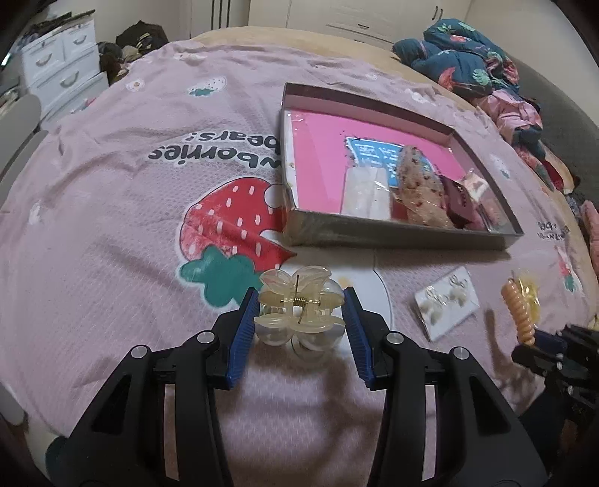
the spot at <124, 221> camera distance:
0.146 meters
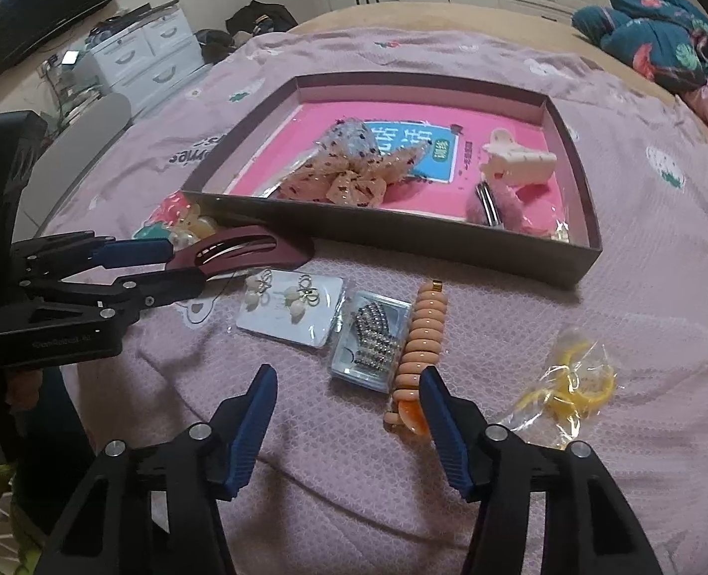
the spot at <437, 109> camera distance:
0.286 meters
